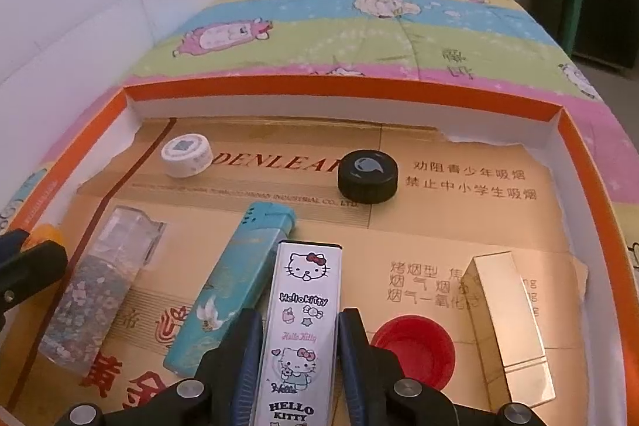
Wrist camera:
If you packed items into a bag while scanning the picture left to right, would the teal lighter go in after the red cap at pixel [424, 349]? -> No.
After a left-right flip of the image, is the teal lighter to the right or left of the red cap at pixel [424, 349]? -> Right.
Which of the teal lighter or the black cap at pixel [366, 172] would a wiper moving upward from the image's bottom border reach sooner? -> The teal lighter.
